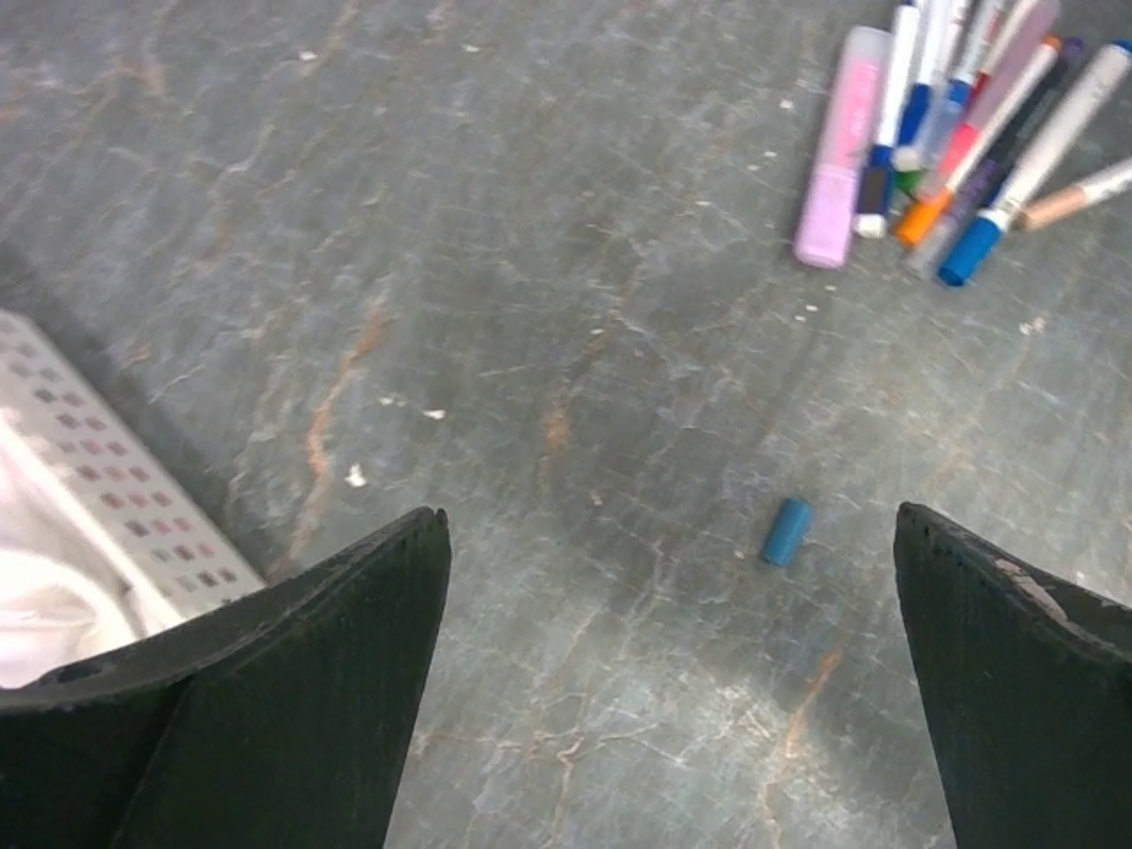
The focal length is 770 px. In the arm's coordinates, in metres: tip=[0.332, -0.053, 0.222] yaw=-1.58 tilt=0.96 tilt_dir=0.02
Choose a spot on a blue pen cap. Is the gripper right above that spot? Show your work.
Blue pen cap: at (795, 517)
Where the gripper would land: (686, 500)
Gap right in the picture ≈ 0.050 m
Gap up in the picture ≈ -0.008 m
Picture right, in the arm's axes = (cos(yaw), sin(yaw)) = (cos(-1.58), sin(-1.58)) = (-0.009, -1.000)
Picture up, in the arm's axes = (-sin(yaw), cos(yaw)) = (1.000, -0.009)
Move = gap right · picture right + gap up · picture up = 0.050 · (-0.009, -1.000) + (-0.008) · (1.000, -0.009) = (-0.008, -0.050) m
New position = tip + move = (0.332, -0.053) + (-0.008, -0.050) = (0.324, -0.103) m
Length of the move = √((-0.008)² + (-0.050)²) = 0.051 m
Lined up (within 0.02 m)? 0.051 ≥ 0.02, so no
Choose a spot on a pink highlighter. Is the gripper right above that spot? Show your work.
Pink highlighter: at (825, 230)
Where the gripper would land: (686, 500)
Gap right in the picture ≈ 0.064 m
Gap up in the picture ≈ 0.123 m
Picture right, in the arm's axes = (cos(yaw), sin(yaw)) = (cos(-1.58), sin(-1.58)) = (-0.009, -1.000)
Picture up, in the arm's axes = (-sin(yaw), cos(yaw)) = (1.000, -0.009)
Move = gap right · picture right + gap up · picture up = 0.064 · (-0.009, -1.000) + 0.123 · (1.000, -0.009) = (0.122, -0.065) m
New position = tip + move = (0.332, -0.053) + (0.122, -0.065) = (0.454, -0.118) m
Length of the move = √(0.122² + (-0.065)²) = 0.138 m
Lined up (within 0.02 m)? 0.138 ≥ 0.02, so no
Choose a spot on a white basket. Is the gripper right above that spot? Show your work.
White basket: at (2, 381)
Where the gripper would land: (686, 500)
Gap right in the picture ≈ -0.268 m
Gap up in the picture ≈ 0.049 m
Picture right, in the arm's axes = (cos(yaw), sin(yaw)) = (cos(-1.58), sin(-1.58)) = (-0.009, -1.000)
Picture up, in the arm's axes = (-sin(yaw), cos(yaw)) = (1.000, -0.009)
Move = gap right · picture right + gap up · picture up = -0.268 · (-0.009, -1.000) + 0.049 · (1.000, -0.009) = (0.051, 0.268) m
New position = tip + move = (0.332, -0.053) + (0.051, 0.268) = (0.383, 0.215) m
Length of the move = √(0.051² + 0.268²) = 0.273 m
Lined up (within 0.02 m)? 0.273 ≥ 0.02, so no
